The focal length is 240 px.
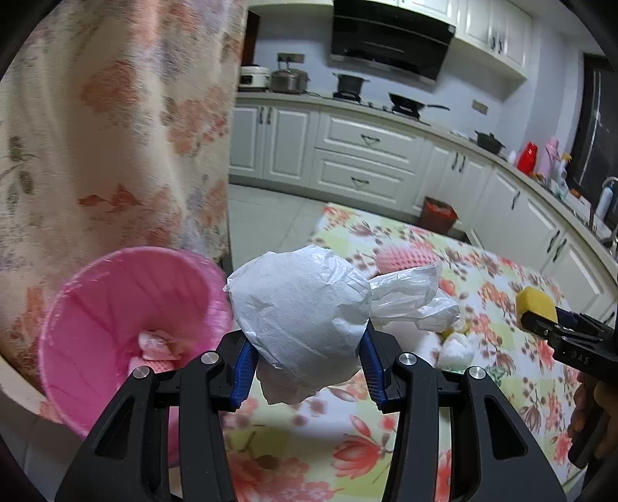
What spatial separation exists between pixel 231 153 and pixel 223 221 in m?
1.38

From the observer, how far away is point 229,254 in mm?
755

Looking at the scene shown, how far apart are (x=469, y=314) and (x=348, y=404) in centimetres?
26.1

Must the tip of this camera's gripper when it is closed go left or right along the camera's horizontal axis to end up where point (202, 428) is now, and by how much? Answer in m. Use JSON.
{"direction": "left", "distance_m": 0.028}

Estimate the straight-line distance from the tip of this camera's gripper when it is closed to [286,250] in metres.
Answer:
1.23

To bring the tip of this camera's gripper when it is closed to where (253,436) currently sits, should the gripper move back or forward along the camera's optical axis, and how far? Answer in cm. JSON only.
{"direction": "forward", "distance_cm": 4.7}

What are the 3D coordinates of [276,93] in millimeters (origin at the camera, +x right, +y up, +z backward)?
(-245, 1181, -1435)

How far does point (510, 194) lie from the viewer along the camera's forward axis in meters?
1.07

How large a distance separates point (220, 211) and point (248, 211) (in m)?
1.07

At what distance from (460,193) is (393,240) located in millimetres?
1456

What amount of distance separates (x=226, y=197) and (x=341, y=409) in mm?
542

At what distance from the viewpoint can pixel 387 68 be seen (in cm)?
144.1

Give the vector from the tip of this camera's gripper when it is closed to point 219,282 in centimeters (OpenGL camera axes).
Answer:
(-8.8, 0.9, -8.8)

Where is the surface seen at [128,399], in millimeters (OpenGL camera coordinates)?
(-58, -46, -49)

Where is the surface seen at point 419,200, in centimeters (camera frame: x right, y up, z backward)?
(81.1, 40.7, -160.8)

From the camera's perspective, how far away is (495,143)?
1233 mm

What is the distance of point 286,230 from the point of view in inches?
58.69

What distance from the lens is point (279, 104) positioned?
1.41m

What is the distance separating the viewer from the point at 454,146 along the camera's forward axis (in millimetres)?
1296

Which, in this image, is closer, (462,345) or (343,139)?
(462,345)

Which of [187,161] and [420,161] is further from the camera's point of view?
[420,161]

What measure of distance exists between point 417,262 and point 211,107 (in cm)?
47.7

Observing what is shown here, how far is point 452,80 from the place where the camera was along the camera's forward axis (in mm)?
1350

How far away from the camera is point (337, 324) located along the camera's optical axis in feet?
0.31

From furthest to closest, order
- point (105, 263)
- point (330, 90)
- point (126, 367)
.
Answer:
point (330, 90), point (126, 367), point (105, 263)

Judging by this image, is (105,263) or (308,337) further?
(105,263)

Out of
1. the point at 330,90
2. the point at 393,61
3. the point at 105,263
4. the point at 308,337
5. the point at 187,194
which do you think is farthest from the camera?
the point at 330,90
